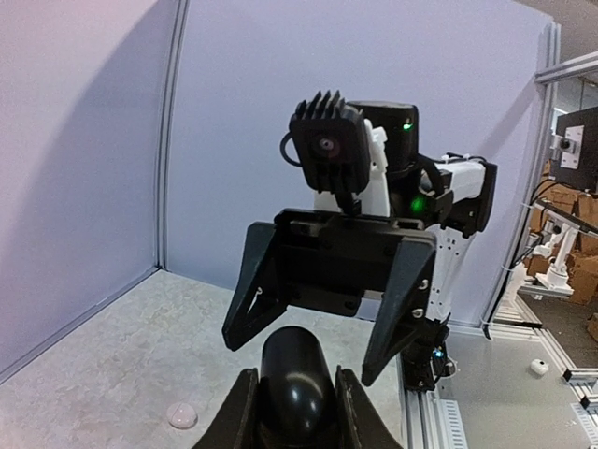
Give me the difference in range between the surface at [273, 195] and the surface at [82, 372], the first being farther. 38.5 centimetres
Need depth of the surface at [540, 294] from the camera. 106.6 centimetres
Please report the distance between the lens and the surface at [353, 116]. 14.5 centimetres
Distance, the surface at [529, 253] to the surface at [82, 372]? 108.7 centimetres
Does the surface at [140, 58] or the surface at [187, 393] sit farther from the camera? The surface at [140, 58]
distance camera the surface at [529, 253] 70.8 centimetres
